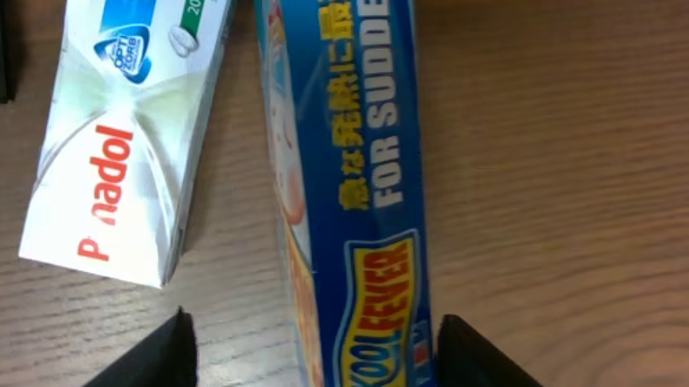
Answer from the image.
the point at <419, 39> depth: 18 cm
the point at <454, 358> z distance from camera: 9 cm
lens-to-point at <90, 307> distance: 18 cm
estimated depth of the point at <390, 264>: 8 cm
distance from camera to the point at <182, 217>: 16 cm
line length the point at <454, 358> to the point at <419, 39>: 13 cm
